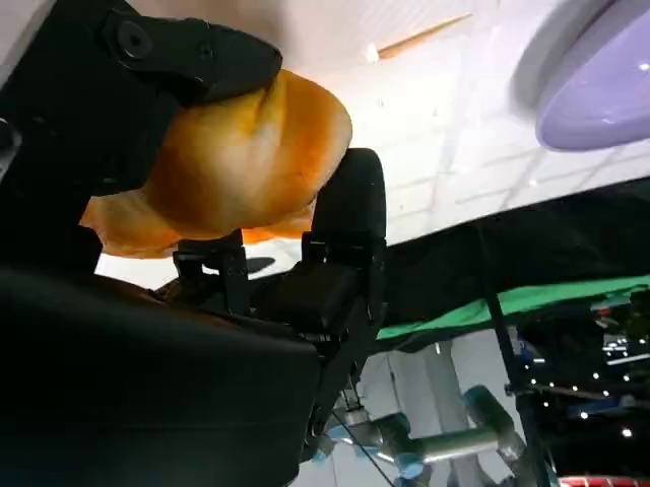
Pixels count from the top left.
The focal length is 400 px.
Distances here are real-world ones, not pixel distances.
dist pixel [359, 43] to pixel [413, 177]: 18 centimeters
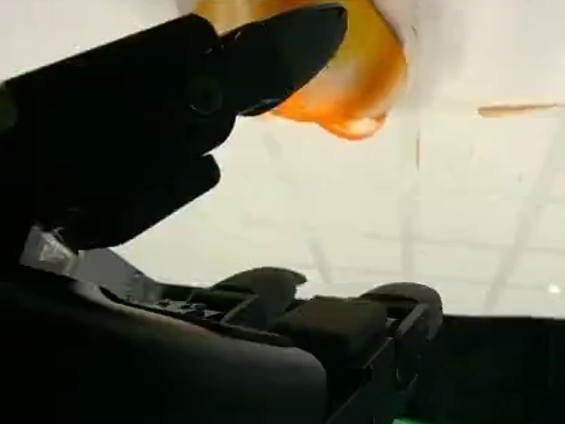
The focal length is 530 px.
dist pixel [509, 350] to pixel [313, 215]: 60 centimeters
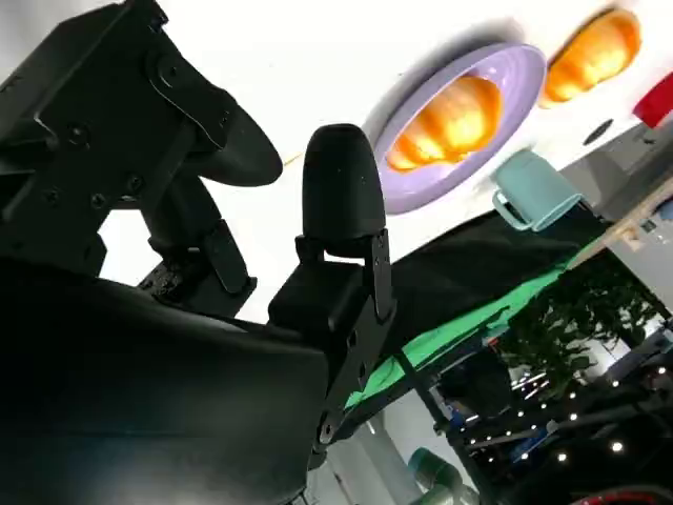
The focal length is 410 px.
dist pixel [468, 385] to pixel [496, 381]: 22 centimeters
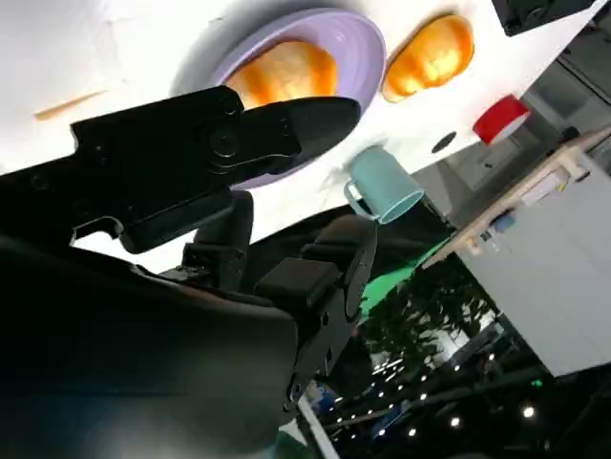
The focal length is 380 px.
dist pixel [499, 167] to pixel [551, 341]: 134 centimeters
